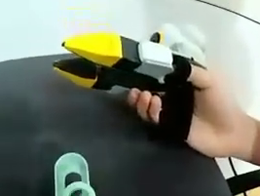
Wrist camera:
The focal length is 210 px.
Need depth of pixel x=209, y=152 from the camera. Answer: The camera is 9.3in from pixel x=209, y=152.
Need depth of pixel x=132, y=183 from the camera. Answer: The camera is 7.6in from pixel x=132, y=183.
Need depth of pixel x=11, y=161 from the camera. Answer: The camera is 7.4in from pixel x=11, y=161.
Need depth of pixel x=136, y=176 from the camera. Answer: The camera is 7.9in from pixel x=136, y=176.
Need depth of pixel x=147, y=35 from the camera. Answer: The camera is 18.0in from pixel x=147, y=35.
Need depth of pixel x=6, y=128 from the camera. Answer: The camera is 9.0in from pixel x=6, y=128.
